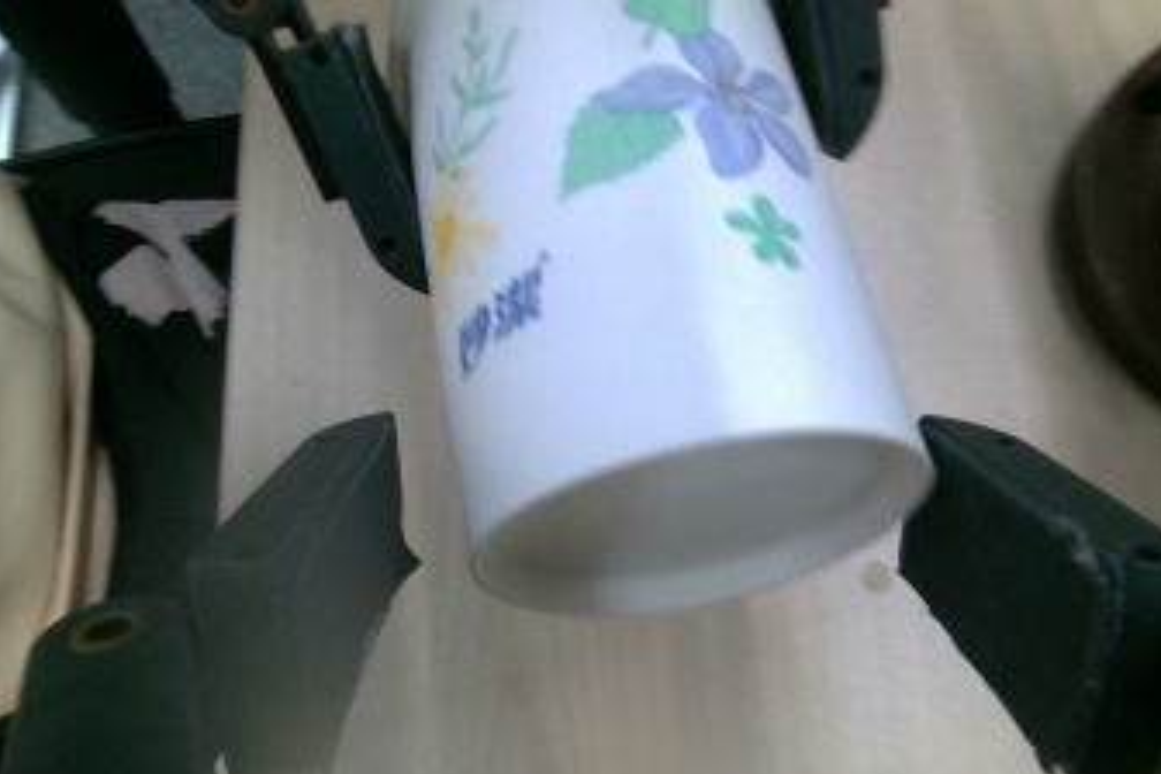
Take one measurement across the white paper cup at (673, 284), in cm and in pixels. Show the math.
Physical size: about 4.8 cm
Endpoints: (438, 322), (850, 256)
Apparent size = sqrt((850 - 438)^2 + (322 - 256)^2) = 417 px
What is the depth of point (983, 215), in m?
0.18
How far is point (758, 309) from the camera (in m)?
0.07
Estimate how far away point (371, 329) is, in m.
0.19
